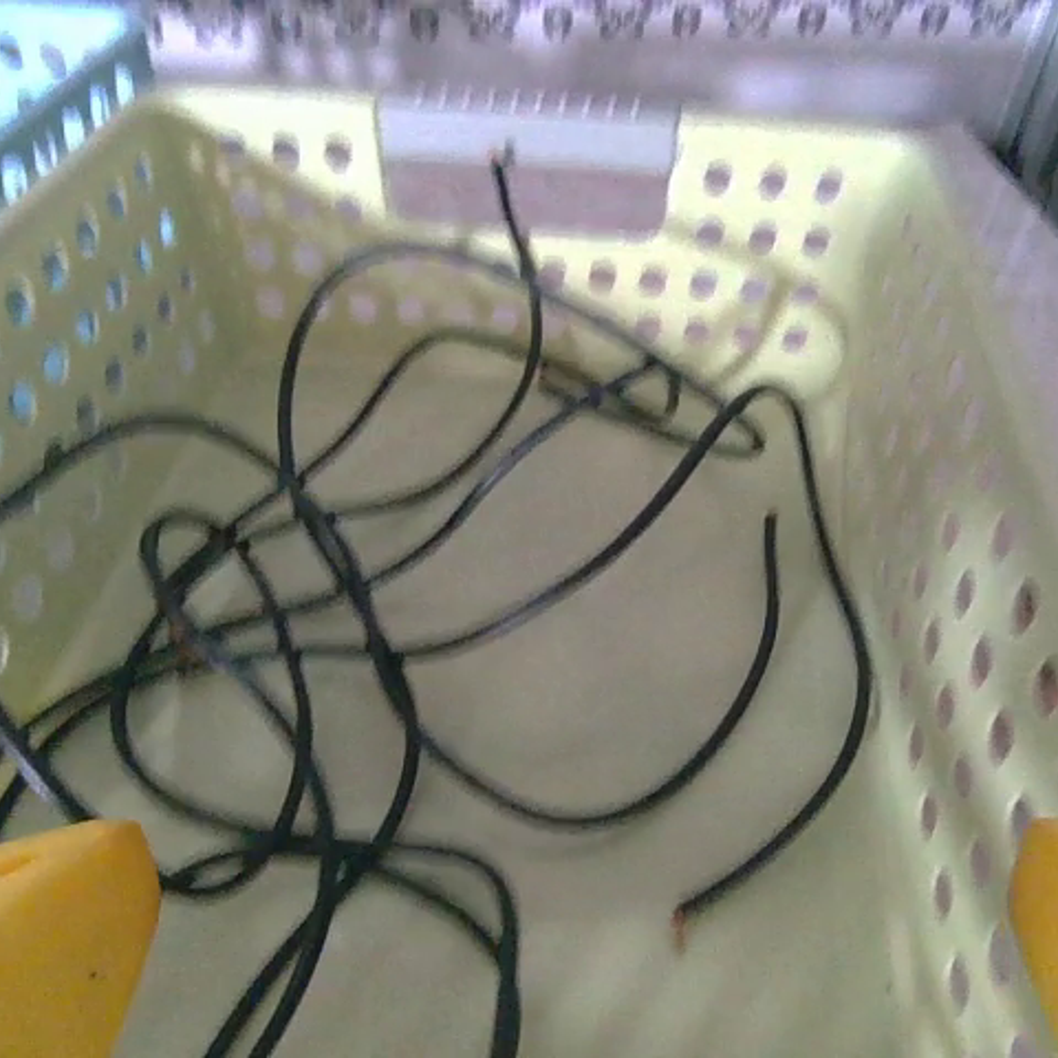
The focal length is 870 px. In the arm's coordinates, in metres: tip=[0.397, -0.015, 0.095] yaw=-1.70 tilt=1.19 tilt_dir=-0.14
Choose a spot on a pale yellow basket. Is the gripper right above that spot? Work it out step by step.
Pale yellow basket: pixel (979, 552)
Going straight down, the gripper lands at: (577, 1045)
Gap right in the image: about 0.072 m
Gap up in the image: about 0.067 m
Image right, in the arm's axes = (cos(yaw), sin(yaw)) = (cos(-1.70), sin(-1.70)) = (-0.129, -0.992)
Image up, in the arm's axes = (-sin(yaw), cos(yaw)) = (0.992, -0.129)
Move = gap right * image right + gap up * image up = 0.072 * (-0.129, -0.992) + 0.067 * (0.992, -0.129) = (0.057, -0.080) m
New position = tip + move = (0.397, -0.015) + (0.057, -0.080) = (0.454, -0.095) m
Length of the move = sqrt(0.057^2 + (-0.080)^2) = 0.098 m
Lined up (within 0.02 m)? 0.098 >= 0.02, so no
